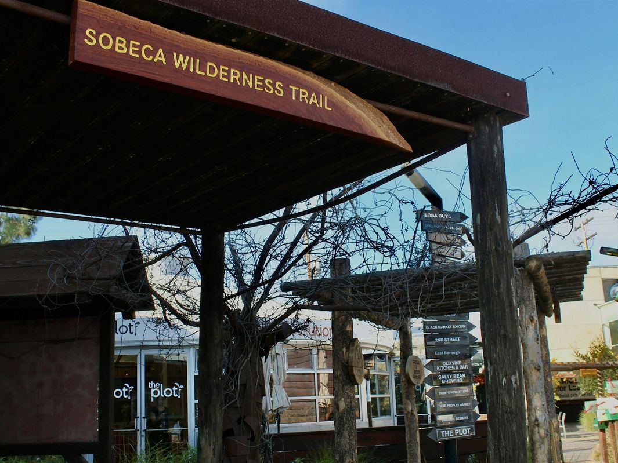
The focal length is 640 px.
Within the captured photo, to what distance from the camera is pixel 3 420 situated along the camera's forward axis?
617 cm

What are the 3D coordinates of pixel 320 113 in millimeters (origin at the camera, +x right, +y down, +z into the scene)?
(54, -548, 2996)

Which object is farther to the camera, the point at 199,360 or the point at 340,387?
the point at 340,387

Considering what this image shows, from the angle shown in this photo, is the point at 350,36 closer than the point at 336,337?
Yes

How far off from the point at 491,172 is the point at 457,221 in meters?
4.34

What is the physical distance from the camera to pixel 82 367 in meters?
6.28

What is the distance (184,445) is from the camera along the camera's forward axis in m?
12.2

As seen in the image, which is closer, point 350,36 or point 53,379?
point 350,36

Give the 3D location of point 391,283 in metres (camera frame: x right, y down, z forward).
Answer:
(0.84, 0.52, 6.47)

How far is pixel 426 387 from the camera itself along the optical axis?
1132cm

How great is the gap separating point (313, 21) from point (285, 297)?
14.3ft

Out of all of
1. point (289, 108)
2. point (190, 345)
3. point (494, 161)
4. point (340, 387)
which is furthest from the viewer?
point (190, 345)

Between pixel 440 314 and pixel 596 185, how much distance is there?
783 cm

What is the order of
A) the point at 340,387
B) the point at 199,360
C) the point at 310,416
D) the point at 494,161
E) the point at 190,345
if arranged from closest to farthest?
the point at 494,161
the point at 199,360
the point at 340,387
the point at 190,345
the point at 310,416

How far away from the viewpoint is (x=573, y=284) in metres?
11.3

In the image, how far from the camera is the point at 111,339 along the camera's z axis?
6377 mm

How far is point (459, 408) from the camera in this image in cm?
1043

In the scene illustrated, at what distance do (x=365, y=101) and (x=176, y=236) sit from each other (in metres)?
4.53

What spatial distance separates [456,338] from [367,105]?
786cm

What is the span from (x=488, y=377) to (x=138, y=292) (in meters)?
4.07

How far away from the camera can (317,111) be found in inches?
118

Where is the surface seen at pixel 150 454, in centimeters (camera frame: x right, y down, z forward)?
(-246, 345, 998)

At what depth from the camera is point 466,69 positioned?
3.60 metres
